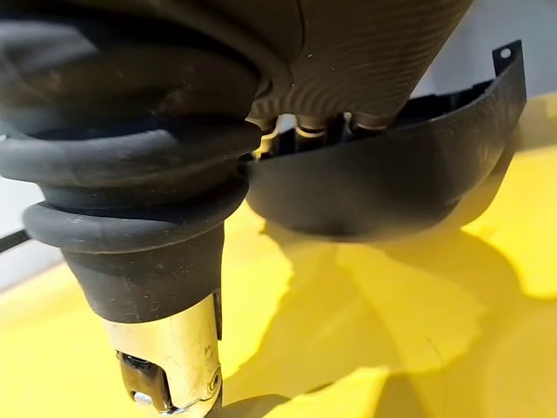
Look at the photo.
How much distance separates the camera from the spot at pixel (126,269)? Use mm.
60mm.

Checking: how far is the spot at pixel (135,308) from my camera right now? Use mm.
64mm.

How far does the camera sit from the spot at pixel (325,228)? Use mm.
142mm.

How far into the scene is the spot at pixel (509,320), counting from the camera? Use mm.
89mm.

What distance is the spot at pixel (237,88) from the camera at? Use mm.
60mm.

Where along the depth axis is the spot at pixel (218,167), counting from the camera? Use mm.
68mm.

